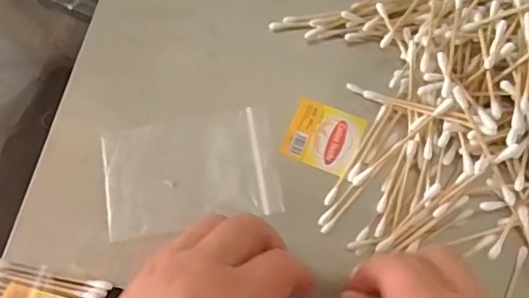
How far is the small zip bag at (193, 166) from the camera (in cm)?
32.5
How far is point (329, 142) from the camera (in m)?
0.33
